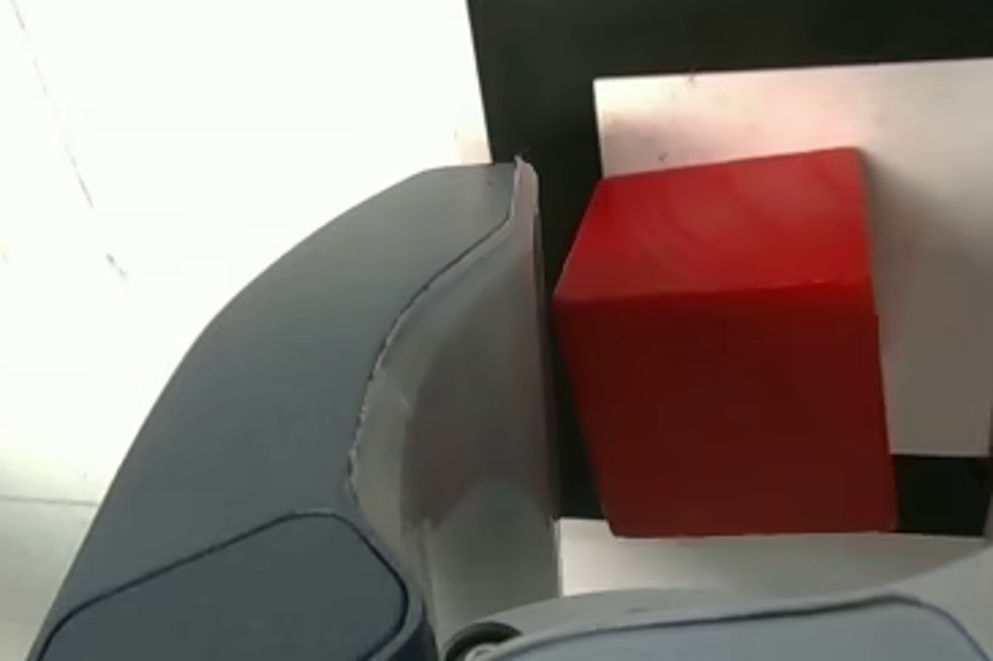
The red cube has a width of 3.7 centimeters.
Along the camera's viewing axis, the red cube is 12.5 centimeters out.
